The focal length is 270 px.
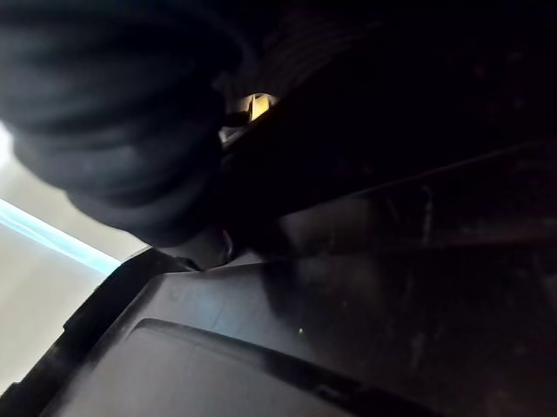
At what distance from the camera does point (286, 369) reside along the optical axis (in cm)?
6.4

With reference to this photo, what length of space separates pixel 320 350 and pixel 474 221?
41 millimetres

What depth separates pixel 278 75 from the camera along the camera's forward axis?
7.8cm

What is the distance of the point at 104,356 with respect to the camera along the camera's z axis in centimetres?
15.2

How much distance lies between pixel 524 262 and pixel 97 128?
0.08 m

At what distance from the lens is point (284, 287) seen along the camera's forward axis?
8.1cm

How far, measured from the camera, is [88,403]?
0.13m

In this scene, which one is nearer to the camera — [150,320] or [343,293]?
[343,293]

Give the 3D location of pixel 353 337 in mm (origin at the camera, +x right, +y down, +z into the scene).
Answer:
(18, 24, 57)

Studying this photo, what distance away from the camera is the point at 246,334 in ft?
0.27

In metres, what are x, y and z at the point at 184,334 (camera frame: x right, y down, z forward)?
(-0.031, 0.043, 0.104)

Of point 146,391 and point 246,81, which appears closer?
point 246,81

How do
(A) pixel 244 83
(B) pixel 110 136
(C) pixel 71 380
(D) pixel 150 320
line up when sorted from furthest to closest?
(C) pixel 71 380 > (D) pixel 150 320 > (A) pixel 244 83 > (B) pixel 110 136

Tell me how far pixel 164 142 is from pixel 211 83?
0.02 meters

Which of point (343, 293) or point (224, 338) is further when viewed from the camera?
point (224, 338)

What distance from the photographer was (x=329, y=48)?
72 millimetres

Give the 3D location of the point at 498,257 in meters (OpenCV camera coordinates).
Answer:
(0.038, 0.006, 0.045)

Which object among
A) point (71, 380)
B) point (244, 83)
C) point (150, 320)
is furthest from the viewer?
point (71, 380)

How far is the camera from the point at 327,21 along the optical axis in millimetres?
67

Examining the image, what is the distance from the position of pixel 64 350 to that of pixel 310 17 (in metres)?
0.24

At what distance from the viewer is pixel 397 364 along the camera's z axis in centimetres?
4.8

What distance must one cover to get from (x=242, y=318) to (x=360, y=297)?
40 mm

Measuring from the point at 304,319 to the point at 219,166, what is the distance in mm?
49
